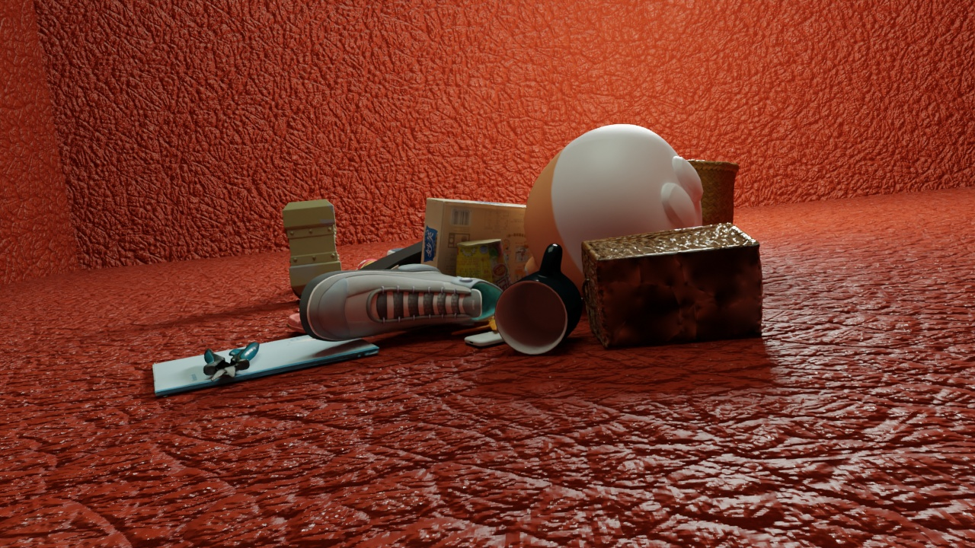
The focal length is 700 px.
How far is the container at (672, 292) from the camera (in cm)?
80.6
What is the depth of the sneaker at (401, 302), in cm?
89.1
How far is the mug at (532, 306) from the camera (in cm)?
80.7
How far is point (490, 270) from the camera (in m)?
0.993
